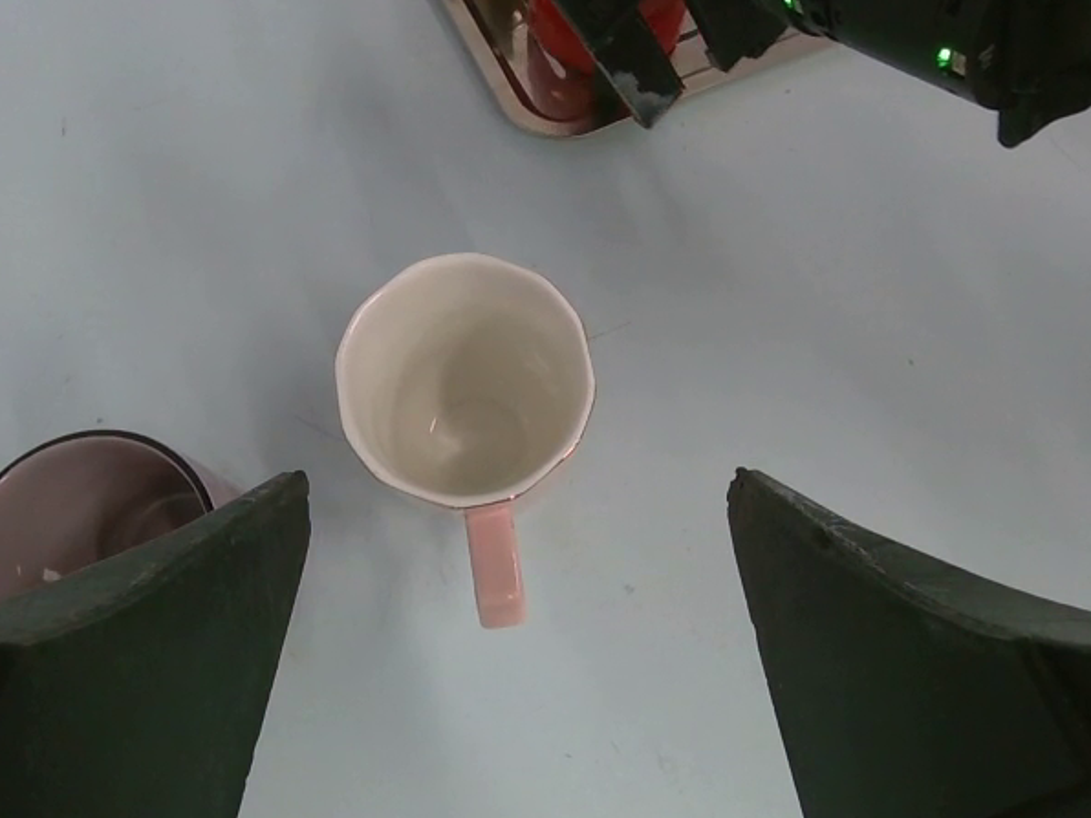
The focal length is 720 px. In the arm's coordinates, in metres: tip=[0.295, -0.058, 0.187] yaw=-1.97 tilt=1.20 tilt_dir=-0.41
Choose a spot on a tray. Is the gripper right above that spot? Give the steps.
Tray: at (548, 97)
Spot straight below the gripper: (521, 541)
Error right in the picture ≈ 0.015 m
Error up in the picture ≈ 0.246 m
Picture right, in the arm's axes = (cos(yaw), sin(yaw)) = (cos(-1.97), sin(-1.97)) = (-0.389, -0.921)
Picture up, in the arm's axes = (-sin(yaw), cos(yaw)) = (0.921, -0.389)
Move = error right × picture right + error up × picture up = 0.015 × (-0.389, -0.921) + 0.246 × (0.921, -0.389) = (0.221, -0.110) m
Goal = tip + move = (0.295, -0.058) + (0.221, -0.110) = (0.516, -0.168) m
Distance to move = √(0.221² + (-0.110)²) = 0.247 m
Lined up (within 0.02 m)? 0.247 ≥ 0.02, so no
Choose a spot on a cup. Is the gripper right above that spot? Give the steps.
Cup: at (462, 363)
Spot straight below the gripper: (521, 541)
Error right in the picture ≈ -0.024 m
Error up in the picture ≈ 0.081 m
Picture right, in the arm's axes = (cos(yaw), sin(yaw)) = (cos(-1.97), sin(-1.97)) = (-0.389, -0.921)
Picture up, in the arm's axes = (-sin(yaw), cos(yaw)) = (0.921, -0.389)
Move = error right × picture right + error up × picture up = -0.024 × (-0.389, -0.921) + 0.081 × (0.921, -0.389) = (0.084, -0.009) m
Goal = tip + move = (0.295, -0.058) + (0.084, -0.009) = (0.379, -0.067) m
Distance to move = √(0.084² + (-0.009)²) = 0.084 m
Lined up (within 0.02 m)? 0.084 ≥ 0.02, so no
